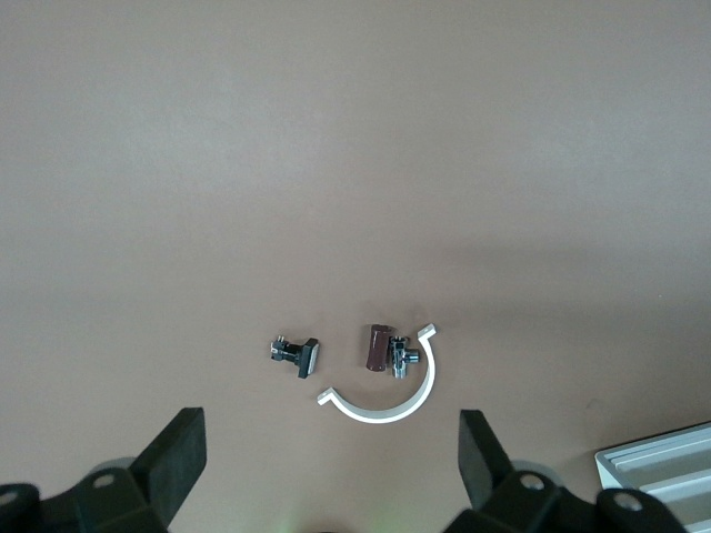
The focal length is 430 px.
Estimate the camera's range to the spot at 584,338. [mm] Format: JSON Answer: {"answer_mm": 619}
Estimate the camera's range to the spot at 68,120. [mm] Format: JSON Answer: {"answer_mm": 572}
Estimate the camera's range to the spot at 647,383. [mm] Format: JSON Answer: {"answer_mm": 631}
